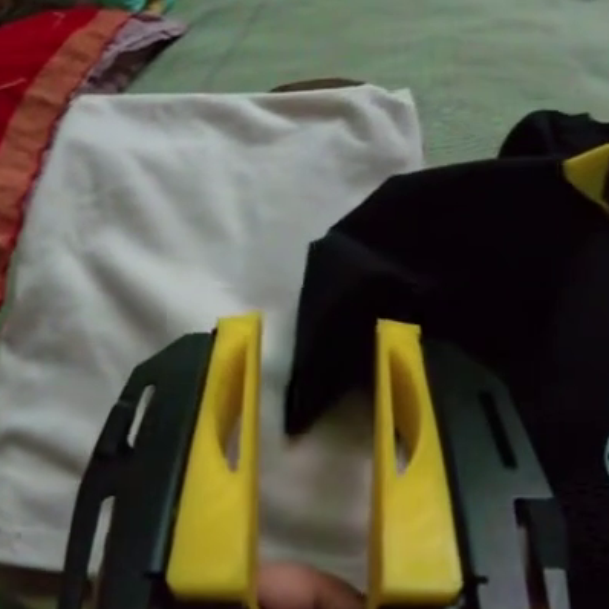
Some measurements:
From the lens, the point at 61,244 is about 23.9 centimeters away.
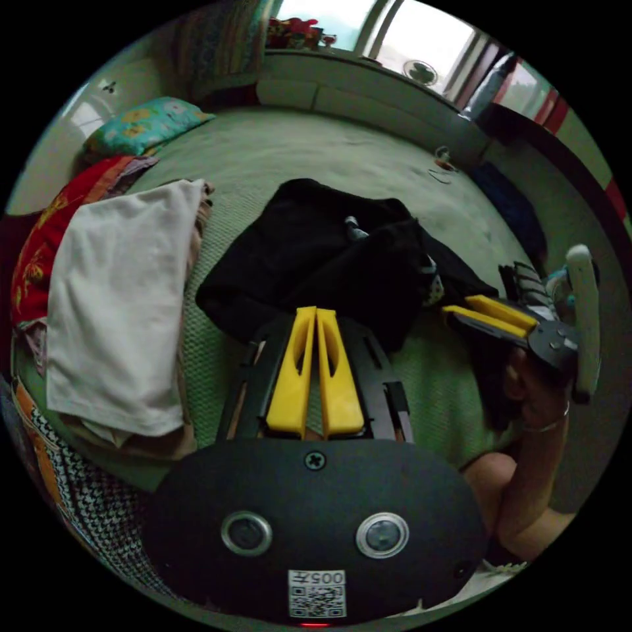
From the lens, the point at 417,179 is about 52.9 centimeters away.
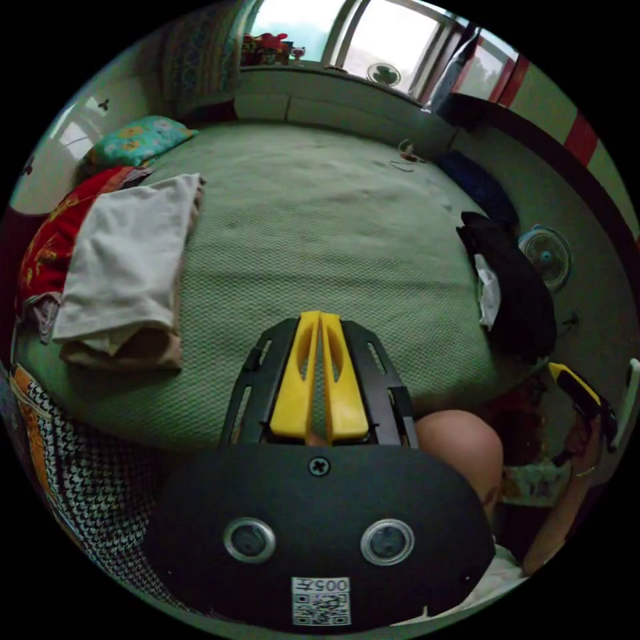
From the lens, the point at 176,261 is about 22.4 centimeters away.
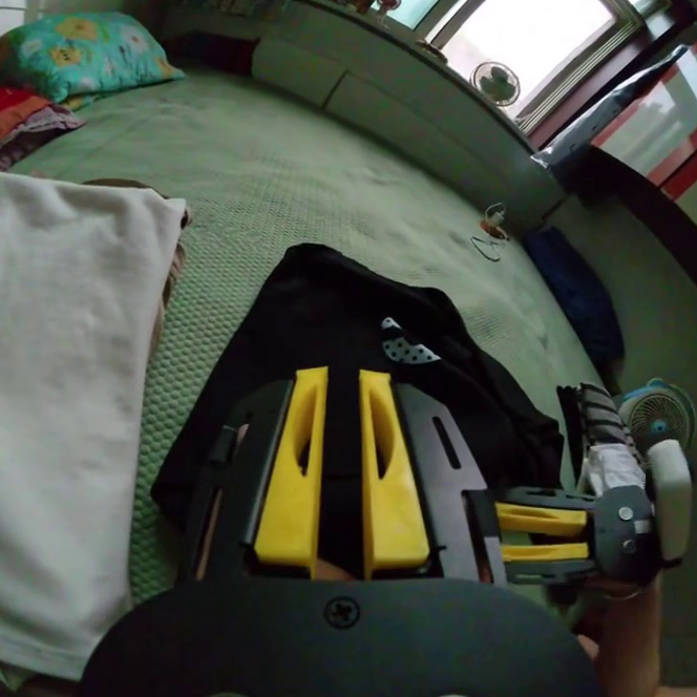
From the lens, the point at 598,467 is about 39.2 centimeters away.
